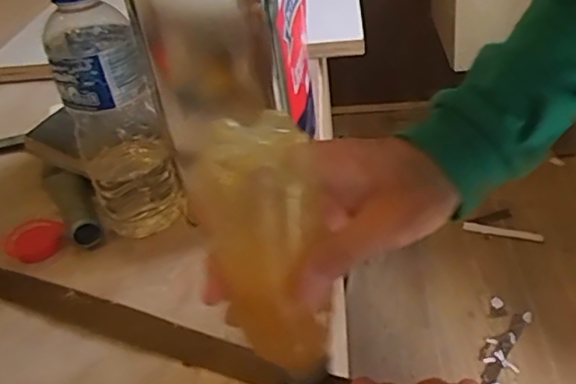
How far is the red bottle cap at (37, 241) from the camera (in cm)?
47.0
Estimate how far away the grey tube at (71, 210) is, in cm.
50.4
